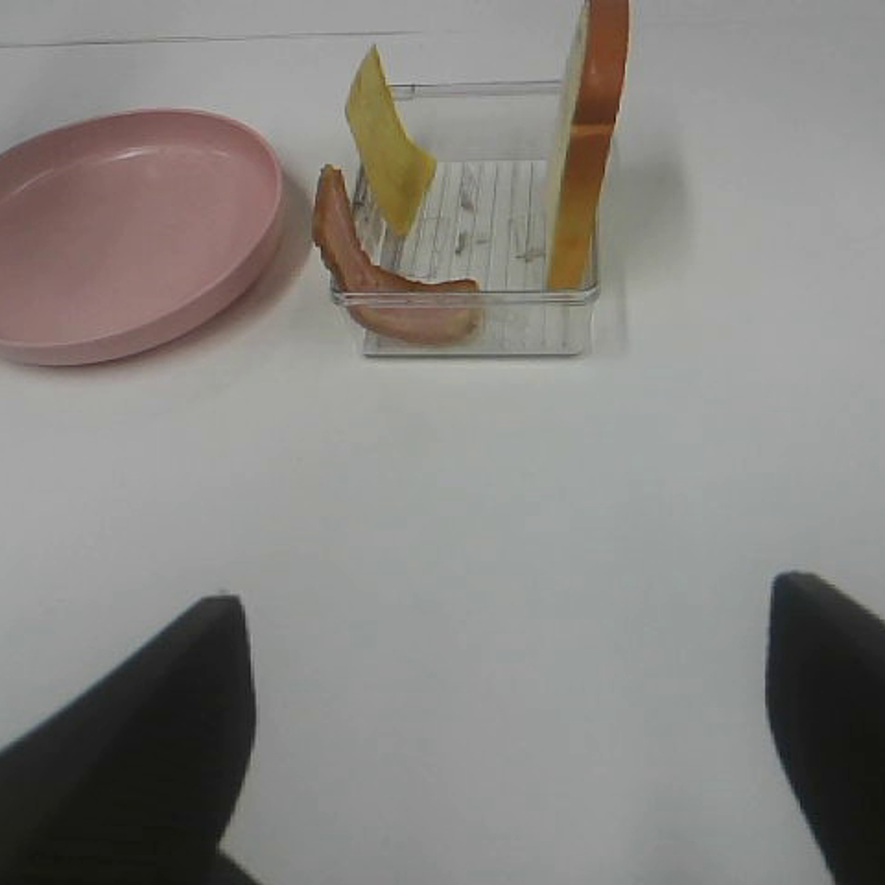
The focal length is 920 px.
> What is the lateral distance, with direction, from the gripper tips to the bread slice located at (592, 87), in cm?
5.1 cm right.
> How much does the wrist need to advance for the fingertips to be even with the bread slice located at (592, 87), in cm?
~33.8 cm.
